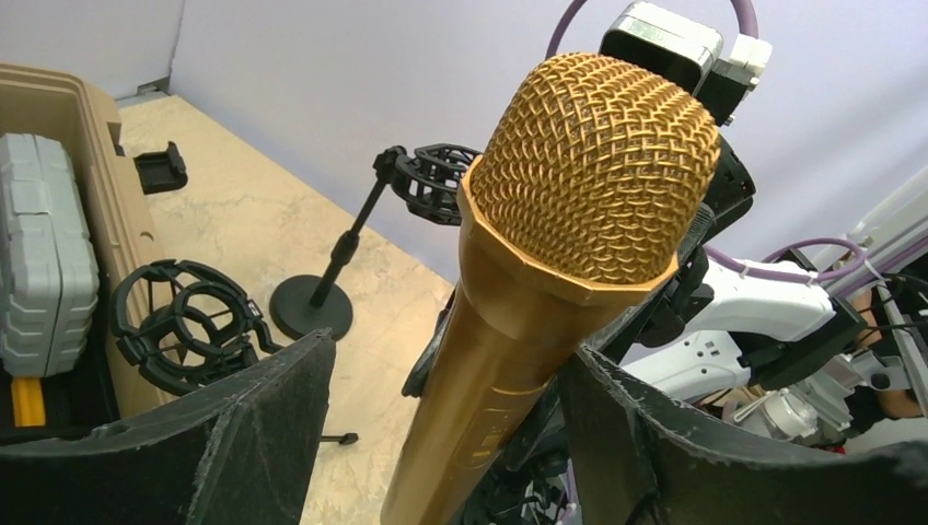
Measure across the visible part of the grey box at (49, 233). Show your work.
True span ≈ 21.4 cm
Edge pixels: (49, 139), (49, 376)
Apparent span = 376 - 139 = 237 px
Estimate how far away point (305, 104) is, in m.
0.77
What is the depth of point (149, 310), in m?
0.34
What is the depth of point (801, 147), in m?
0.63
